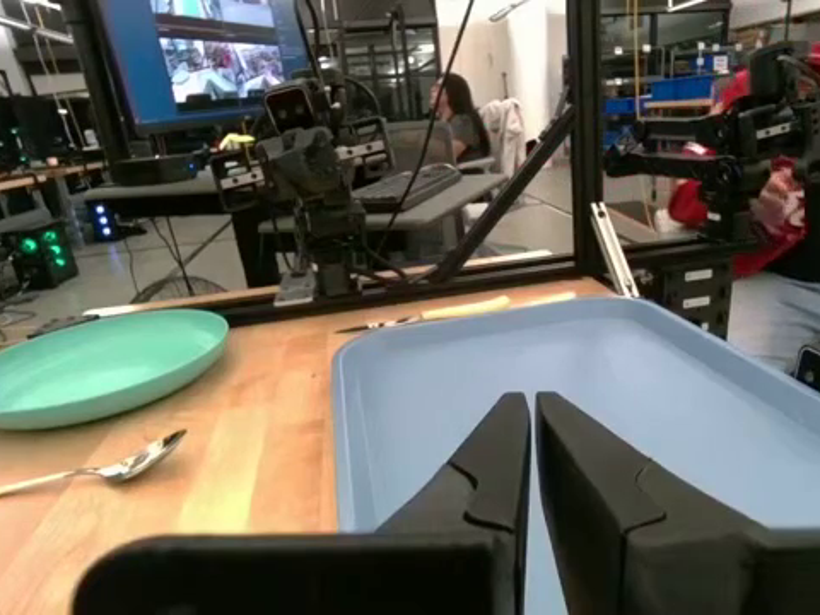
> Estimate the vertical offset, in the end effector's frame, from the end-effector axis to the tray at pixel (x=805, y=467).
17.5 centimetres down
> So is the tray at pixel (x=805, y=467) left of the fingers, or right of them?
right
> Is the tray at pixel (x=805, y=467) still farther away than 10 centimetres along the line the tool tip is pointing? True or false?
true
